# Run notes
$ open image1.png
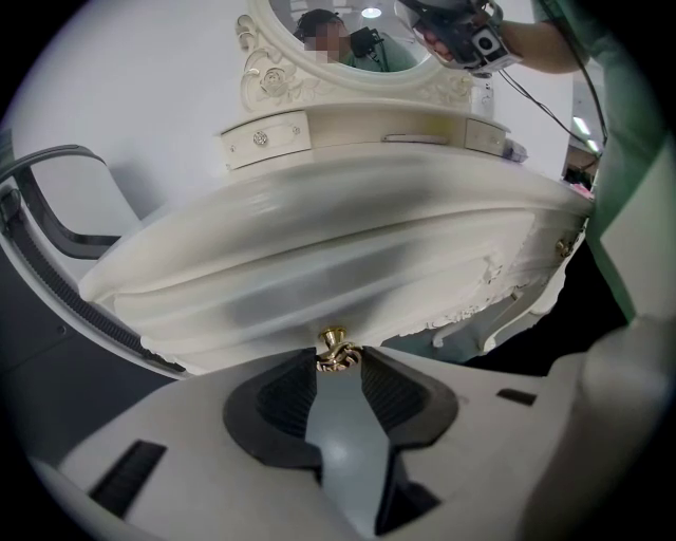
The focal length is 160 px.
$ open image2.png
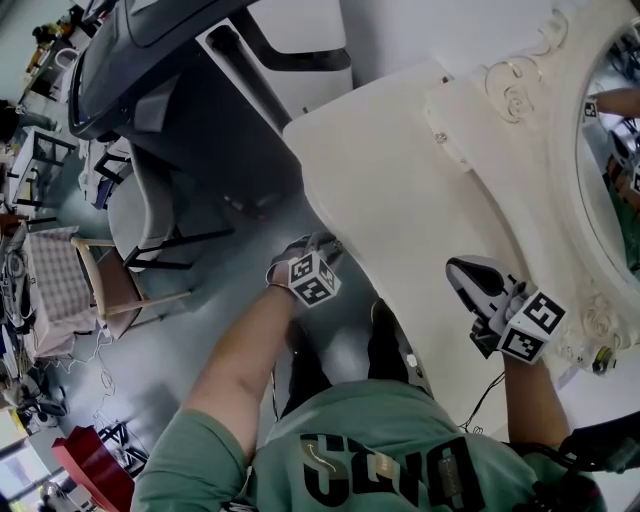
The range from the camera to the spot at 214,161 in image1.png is 32 centimetres.
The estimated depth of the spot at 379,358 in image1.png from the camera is 9 centimetres.
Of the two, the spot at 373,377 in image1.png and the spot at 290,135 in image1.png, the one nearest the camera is the spot at 373,377 in image1.png.
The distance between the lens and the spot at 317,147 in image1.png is 30 centimetres.
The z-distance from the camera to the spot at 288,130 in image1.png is 24 centimetres.
